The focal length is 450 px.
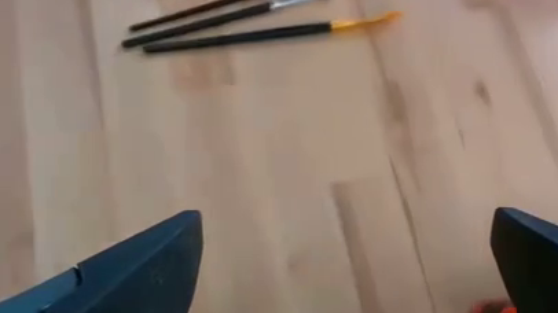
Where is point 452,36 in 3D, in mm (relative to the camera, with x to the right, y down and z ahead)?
(132, -91, 327)

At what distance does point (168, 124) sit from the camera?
0.961ft

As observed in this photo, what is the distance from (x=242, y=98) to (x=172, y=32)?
6.6cm

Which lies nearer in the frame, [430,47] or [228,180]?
[228,180]

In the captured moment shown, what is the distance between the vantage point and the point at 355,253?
0.906 ft

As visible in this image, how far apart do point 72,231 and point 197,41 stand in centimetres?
14.2

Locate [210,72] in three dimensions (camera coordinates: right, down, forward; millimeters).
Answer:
(-45, -57, 305)

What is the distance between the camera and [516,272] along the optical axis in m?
0.094

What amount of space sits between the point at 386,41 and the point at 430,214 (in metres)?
0.129

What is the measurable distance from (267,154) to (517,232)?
0.207 m

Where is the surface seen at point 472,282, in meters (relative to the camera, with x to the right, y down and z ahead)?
(0.123, 0.080, 0.275)

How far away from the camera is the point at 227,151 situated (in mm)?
290

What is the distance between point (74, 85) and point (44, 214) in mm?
83

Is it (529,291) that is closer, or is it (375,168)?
(529,291)

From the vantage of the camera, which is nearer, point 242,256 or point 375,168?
point 242,256

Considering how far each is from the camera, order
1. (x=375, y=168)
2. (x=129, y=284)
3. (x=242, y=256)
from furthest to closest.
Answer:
(x=375, y=168)
(x=242, y=256)
(x=129, y=284)

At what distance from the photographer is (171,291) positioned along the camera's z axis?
3.61 inches

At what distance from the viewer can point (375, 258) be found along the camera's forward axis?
0.276 meters

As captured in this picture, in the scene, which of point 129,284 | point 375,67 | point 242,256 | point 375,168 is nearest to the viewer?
point 129,284

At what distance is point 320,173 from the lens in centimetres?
29.0

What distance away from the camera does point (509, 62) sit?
32.4 cm

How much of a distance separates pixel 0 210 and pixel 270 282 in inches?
6.34

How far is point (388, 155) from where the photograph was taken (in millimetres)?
296
